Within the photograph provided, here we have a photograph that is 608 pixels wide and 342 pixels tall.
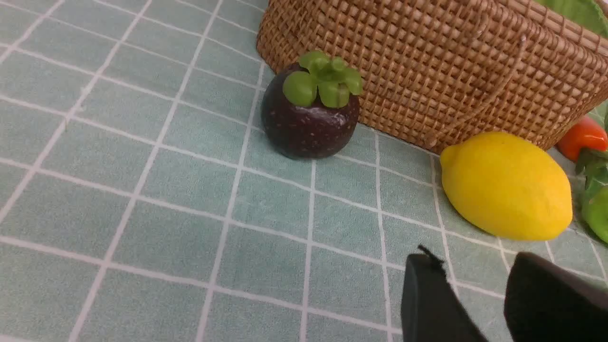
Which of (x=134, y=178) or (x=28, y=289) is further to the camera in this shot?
(x=134, y=178)

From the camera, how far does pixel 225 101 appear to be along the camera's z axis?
0.976 feet

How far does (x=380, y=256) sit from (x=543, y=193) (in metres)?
0.109

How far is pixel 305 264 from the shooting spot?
9.22 inches

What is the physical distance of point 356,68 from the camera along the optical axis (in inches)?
11.39

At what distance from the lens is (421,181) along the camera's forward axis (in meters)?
0.329

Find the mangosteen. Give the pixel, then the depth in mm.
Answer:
(311, 111), 251 mm

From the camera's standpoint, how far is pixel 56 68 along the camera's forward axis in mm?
255

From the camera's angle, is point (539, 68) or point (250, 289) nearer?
point (250, 289)

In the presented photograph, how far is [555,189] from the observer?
0.883ft

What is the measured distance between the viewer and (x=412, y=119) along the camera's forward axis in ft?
1.028

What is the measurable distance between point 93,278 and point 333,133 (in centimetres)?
14.9

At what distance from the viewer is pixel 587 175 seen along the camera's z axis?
1.264 ft

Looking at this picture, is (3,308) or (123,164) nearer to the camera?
(3,308)

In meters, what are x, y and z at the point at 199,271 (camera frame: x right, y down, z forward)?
(-0.052, 0.046, 0.206)

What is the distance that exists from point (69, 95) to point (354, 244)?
186 mm

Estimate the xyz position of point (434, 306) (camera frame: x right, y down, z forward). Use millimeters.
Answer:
(25, 26, 85)

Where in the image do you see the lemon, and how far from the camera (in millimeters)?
[508,185], 270 millimeters

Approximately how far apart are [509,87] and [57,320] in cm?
28.3
